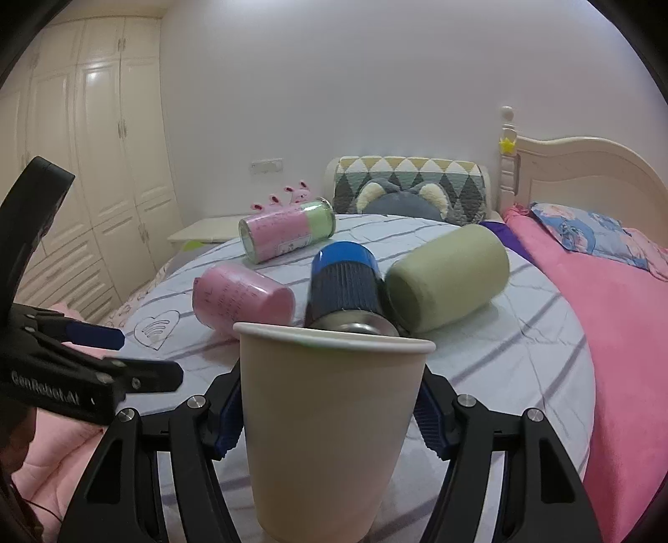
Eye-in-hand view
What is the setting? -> It is a bedroom with a round table standing near a bed.
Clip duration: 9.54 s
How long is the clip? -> 9.54 s
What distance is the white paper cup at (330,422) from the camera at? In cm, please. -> approx. 6.9 centimetres
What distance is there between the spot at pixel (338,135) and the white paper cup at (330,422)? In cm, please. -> approx. 131.8 centimetres
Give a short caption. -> A gripper reaches around a pale cup while other containers lie nearby.
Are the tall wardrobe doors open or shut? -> Shut
